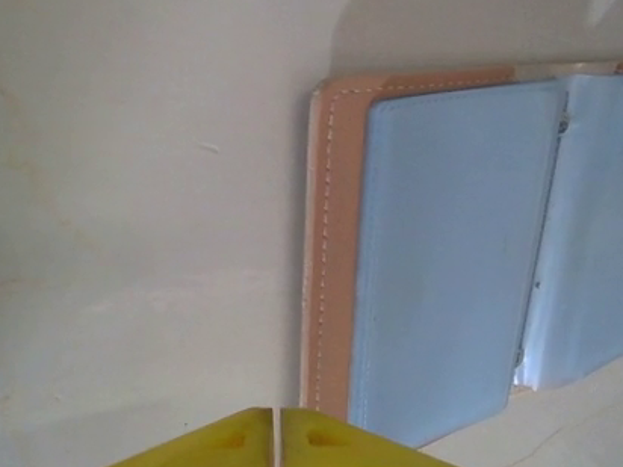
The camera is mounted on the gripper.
How far sideways must you move the gripper to be aligned with the card holder seen at (493, 250)?
A: right: 6 cm
B: left: 6 cm
Answer: A
If the gripper moves 8 cm in the direction it points, is it still short of the card holder seen at (493, 250), or not?
A: Yes
B: No
Answer: B
